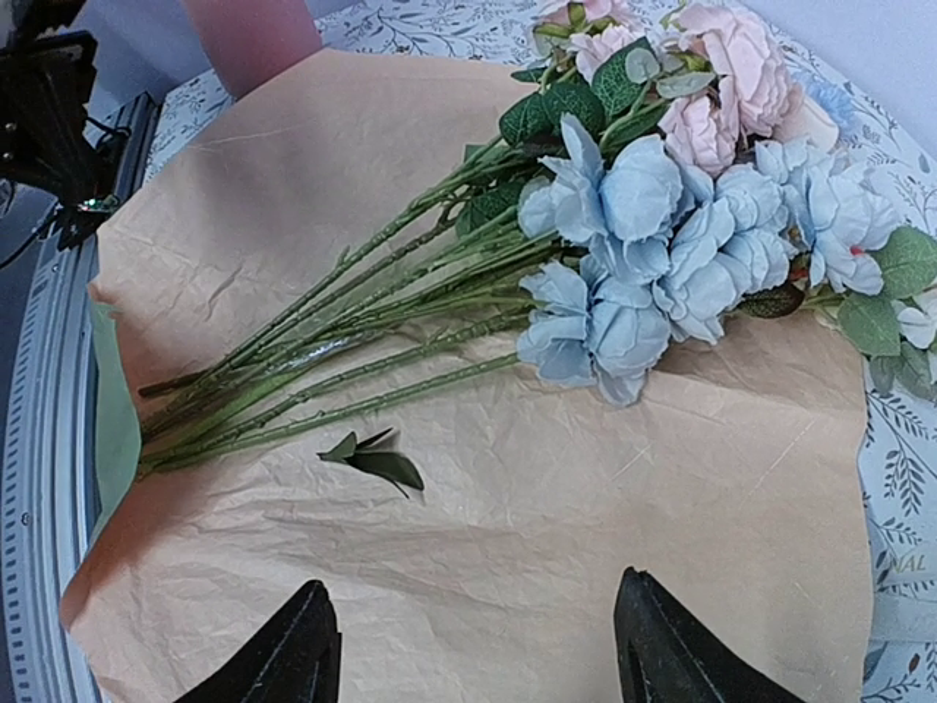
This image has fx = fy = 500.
wrist-cam TCP alignment to the blue bloom seen at (841, 220): right: 0.153 m; up: 0.066 m
the paper seen at (473, 589) separation from fingertips: 0.095 m
